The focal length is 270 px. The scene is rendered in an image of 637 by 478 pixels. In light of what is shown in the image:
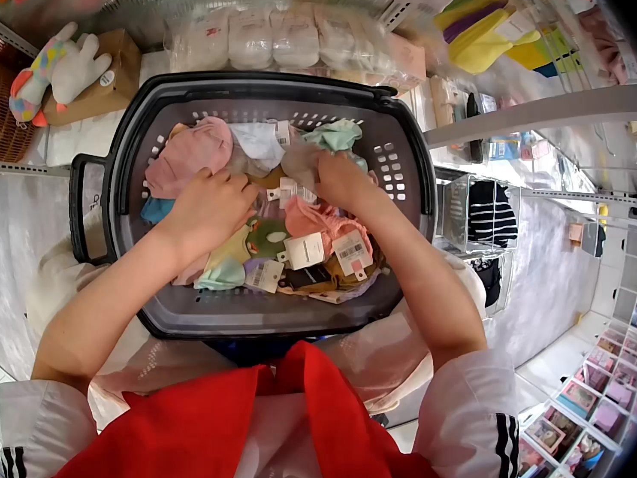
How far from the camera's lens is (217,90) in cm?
29.2

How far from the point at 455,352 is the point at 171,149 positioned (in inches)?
18.72

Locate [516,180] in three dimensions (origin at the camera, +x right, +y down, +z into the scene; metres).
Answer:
(0.752, -0.209, 0.762)

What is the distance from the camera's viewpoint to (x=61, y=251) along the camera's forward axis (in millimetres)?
232

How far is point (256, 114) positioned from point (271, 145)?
0.06 metres

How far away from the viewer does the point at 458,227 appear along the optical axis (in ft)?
2.54

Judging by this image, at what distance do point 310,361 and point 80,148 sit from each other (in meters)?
0.68

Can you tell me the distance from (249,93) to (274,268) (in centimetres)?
28.3

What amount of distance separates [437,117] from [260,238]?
2.071 ft

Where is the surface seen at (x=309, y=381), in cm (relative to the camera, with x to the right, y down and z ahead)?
(-0.4, 12.7, 21.2)

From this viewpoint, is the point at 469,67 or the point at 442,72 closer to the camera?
the point at 469,67

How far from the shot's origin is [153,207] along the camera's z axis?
34.4cm

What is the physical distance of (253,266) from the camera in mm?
451

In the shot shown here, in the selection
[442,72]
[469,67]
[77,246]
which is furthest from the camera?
[442,72]

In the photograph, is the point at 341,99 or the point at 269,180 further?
the point at 269,180

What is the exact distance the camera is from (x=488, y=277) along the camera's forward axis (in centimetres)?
77.2

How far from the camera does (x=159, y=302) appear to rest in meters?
0.33

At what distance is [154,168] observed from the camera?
33.7 centimetres

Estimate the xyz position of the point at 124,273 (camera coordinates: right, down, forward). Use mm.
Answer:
(-179, 33, 195)

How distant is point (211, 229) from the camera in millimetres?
247

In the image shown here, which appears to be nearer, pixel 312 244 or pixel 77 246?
pixel 77 246

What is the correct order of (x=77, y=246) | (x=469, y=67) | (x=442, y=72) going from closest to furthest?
(x=77, y=246), (x=469, y=67), (x=442, y=72)

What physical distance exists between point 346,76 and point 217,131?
0.26 meters
